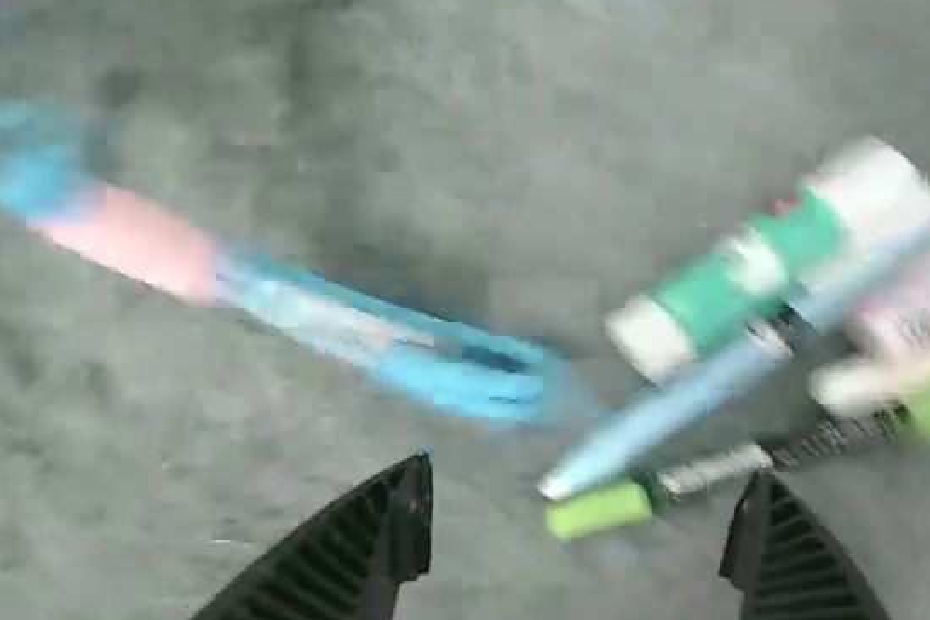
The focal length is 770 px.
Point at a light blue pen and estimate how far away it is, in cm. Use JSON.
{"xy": [721, 378], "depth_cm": 19.5}
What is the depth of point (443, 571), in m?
0.21
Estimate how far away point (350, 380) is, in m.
0.20
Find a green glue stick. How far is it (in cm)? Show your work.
Location: (850, 205)
Edges: (627, 356), (913, 165)
Size in the image = √((913 - 627)² + (356 - 165)²) = 344 px
Physical size ≈ 8.6 cm
Depth = focal length × physical size / size in the image = 770 × 8.6 / 344 = 19.2 cm
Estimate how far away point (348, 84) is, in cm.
19.1
